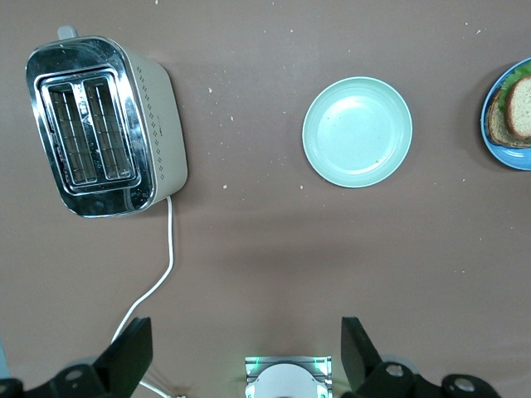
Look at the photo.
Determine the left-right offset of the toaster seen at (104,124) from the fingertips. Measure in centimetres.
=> Something like 22.7cm to the left.
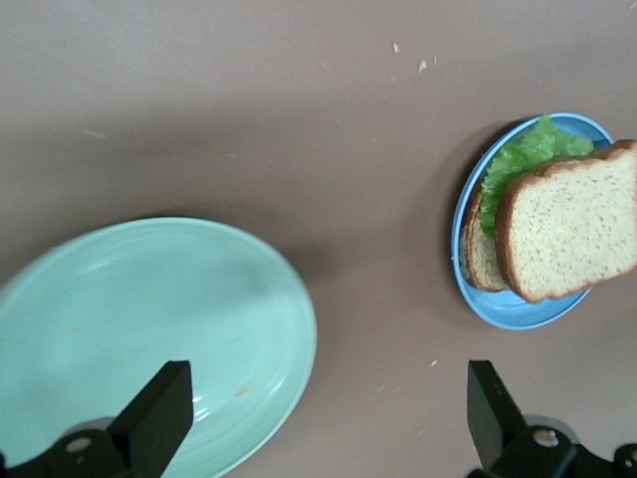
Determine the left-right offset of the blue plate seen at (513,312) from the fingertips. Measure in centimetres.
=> Something like 15.1cm to the right.
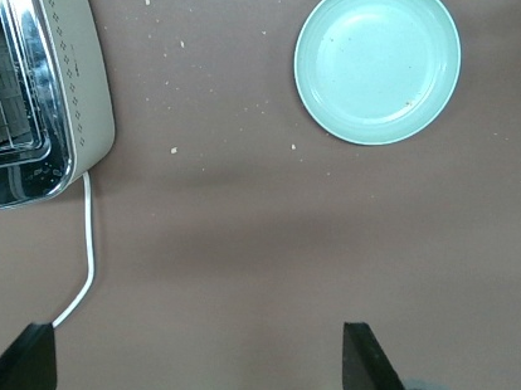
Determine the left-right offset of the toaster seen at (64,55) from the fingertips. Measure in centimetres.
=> Something like 14.5cm to the left.
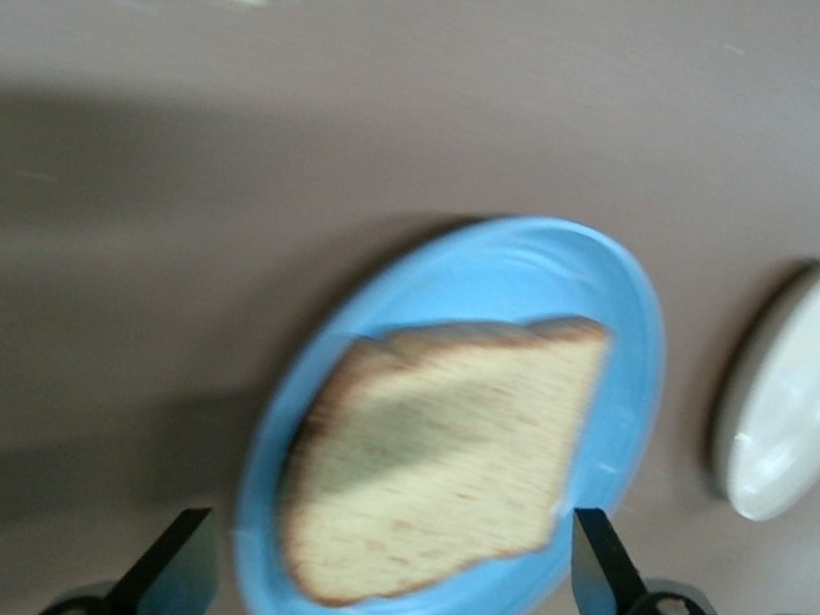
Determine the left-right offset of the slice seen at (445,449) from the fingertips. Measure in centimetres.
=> Something like 1.5cm to the right.
